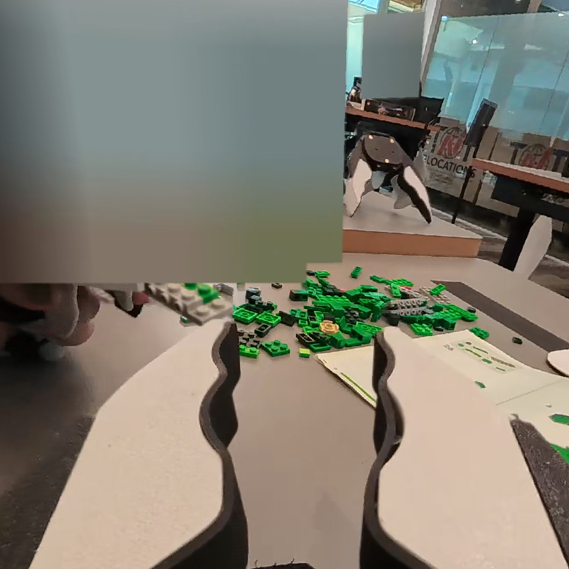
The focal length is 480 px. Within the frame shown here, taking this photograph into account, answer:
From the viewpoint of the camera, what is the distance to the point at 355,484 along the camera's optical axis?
0.231m

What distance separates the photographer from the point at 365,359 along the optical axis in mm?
363

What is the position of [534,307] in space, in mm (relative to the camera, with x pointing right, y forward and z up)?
(298, 563, -32)

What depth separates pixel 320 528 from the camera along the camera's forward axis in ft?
0.656

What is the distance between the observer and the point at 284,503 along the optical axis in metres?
0.212

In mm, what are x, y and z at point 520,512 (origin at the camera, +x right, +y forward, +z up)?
(36, 68, -35)

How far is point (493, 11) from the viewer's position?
201.98 inches

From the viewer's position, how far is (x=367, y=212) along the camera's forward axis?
0.770 meters

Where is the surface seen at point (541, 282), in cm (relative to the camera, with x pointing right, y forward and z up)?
(183.9, 340.7, -1.5)

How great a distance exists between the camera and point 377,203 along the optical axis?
862 mm

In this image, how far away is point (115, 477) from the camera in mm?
76

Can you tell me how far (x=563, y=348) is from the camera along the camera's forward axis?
45.4 cm
